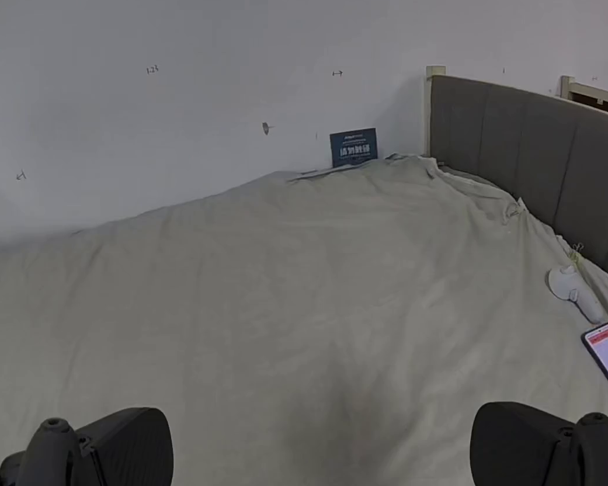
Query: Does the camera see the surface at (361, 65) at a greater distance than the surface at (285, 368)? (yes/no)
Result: Yes
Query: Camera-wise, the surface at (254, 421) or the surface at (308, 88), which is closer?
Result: The surface at (254, 421)
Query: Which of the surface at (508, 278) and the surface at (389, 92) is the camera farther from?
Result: The surface at (389, 92)
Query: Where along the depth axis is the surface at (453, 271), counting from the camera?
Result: Roughly 573 mm
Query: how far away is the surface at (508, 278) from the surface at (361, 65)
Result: Roughly 880 mm
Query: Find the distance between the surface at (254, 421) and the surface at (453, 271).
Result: Roughly 428 mm
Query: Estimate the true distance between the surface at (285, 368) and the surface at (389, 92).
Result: Roughly 1038 mm
